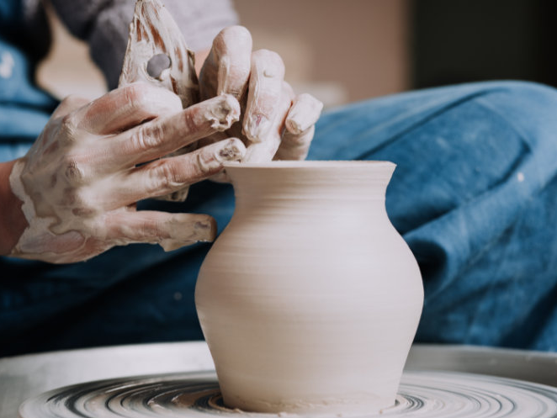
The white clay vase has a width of 14 centimeters.
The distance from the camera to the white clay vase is 73 centimeters.
